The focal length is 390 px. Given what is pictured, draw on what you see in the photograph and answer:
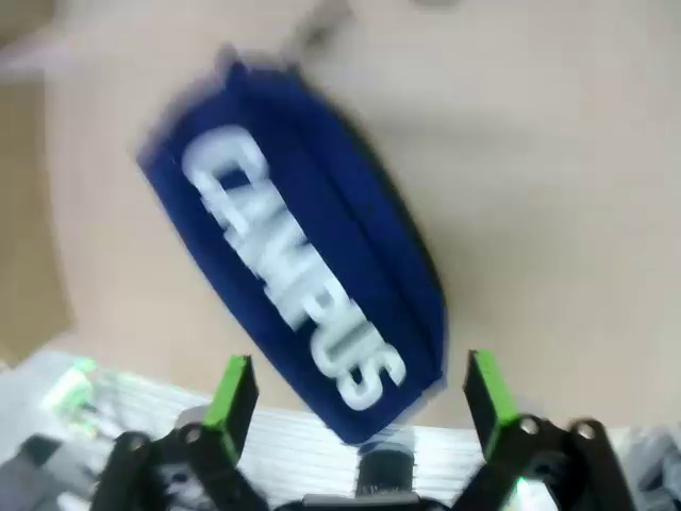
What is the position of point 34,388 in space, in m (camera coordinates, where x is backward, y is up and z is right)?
(-0.427, -0.192, -0.469)

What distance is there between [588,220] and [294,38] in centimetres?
20.4

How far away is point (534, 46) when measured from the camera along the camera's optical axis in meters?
0.169

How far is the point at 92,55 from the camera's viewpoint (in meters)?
0.209

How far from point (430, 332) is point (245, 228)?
0.110 m

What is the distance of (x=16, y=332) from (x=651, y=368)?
510 mm

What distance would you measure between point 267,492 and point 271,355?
0.514 m

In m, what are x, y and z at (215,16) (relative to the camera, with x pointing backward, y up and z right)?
(-0.191, 0.150, -0.077)

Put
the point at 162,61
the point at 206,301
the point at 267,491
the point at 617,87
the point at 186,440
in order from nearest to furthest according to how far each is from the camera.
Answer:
the point at 186,440
the point at 617,87
the point at 162,61
the point at 206,301
the point at 267,491

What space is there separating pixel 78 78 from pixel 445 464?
0.603 metres

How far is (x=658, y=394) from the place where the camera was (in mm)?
230

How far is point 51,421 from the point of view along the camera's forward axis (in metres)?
0.446

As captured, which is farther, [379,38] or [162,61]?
[162,61]

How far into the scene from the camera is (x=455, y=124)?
0.193 m

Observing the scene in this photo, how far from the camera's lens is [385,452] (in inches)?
18.17

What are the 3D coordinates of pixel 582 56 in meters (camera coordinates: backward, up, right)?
(-0.165, 0.117, 0.138)

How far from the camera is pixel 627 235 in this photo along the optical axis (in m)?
0.194

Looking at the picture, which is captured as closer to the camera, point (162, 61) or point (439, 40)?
point (439, 40)

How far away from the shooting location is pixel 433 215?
213mm

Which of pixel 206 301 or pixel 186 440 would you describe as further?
pixel 206 301

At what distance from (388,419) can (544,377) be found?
0.128m

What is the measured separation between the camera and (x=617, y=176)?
0.184 m

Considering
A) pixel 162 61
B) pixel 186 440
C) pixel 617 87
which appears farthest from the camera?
pixel 162 61
